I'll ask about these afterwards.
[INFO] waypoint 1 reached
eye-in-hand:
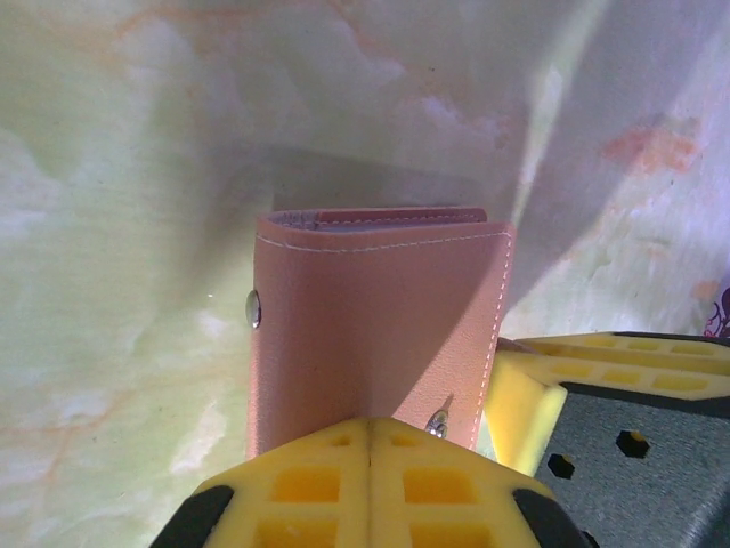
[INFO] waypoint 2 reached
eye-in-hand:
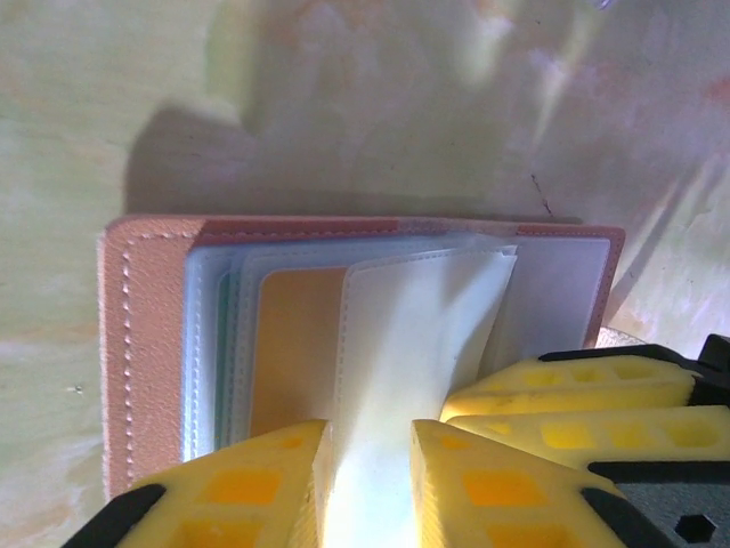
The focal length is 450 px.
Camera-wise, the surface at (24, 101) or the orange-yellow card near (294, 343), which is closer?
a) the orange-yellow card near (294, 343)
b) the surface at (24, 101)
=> b
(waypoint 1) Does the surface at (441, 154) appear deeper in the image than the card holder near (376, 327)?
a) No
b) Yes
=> b
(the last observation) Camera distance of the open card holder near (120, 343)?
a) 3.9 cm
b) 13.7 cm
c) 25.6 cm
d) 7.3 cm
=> d
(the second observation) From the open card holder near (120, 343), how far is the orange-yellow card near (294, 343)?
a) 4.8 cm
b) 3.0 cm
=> b
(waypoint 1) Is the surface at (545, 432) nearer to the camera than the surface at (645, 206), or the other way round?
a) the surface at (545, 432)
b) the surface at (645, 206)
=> a
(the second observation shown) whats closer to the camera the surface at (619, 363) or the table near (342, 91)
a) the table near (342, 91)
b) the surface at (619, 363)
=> a
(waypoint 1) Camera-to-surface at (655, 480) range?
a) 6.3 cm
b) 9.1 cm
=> b
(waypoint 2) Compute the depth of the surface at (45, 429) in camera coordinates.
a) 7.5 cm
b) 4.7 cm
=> a
